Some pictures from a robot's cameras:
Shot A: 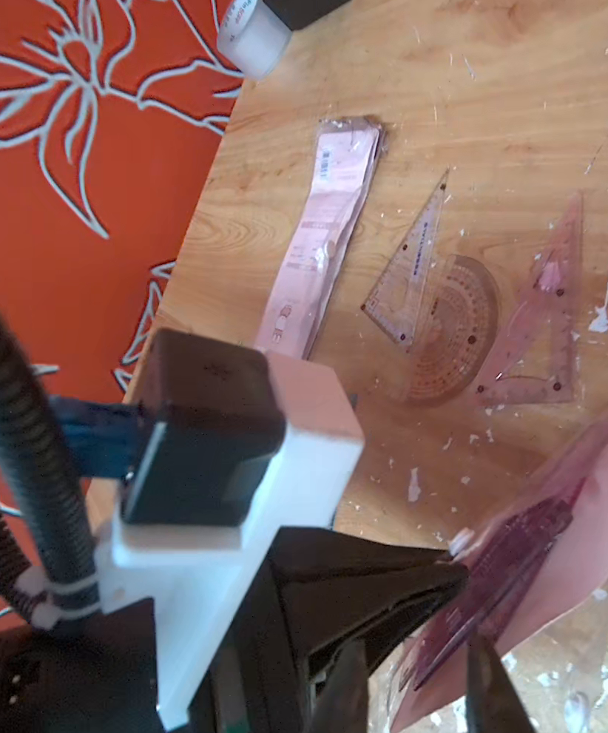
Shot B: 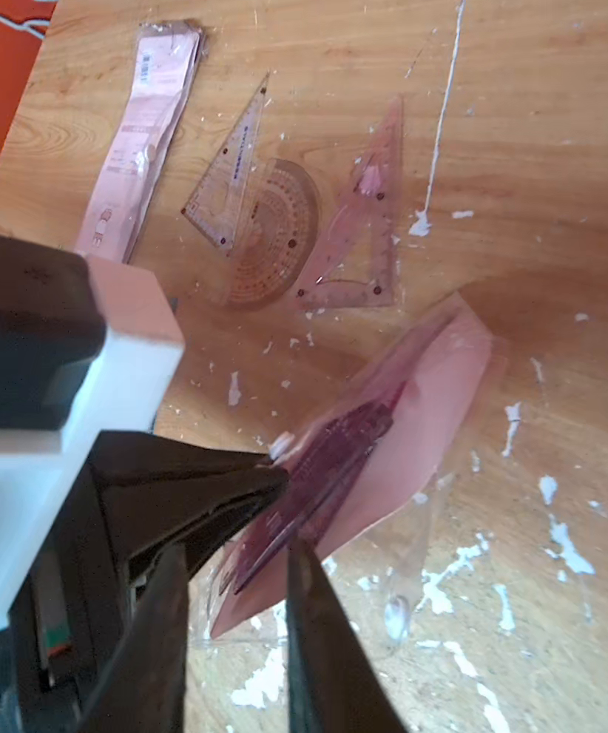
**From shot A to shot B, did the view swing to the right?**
yes

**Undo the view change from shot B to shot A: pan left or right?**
right

